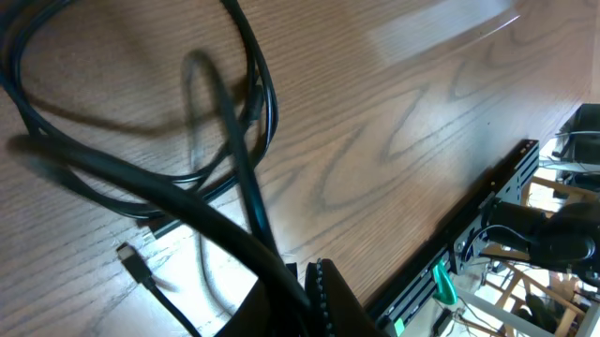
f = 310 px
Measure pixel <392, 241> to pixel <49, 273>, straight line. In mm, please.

About 320 mm, straight-line.

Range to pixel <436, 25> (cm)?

About 34.0 cm.

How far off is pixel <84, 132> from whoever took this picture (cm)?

17.2 cm.

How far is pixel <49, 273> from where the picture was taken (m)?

About 0.174 m.

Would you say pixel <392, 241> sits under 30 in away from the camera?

yes

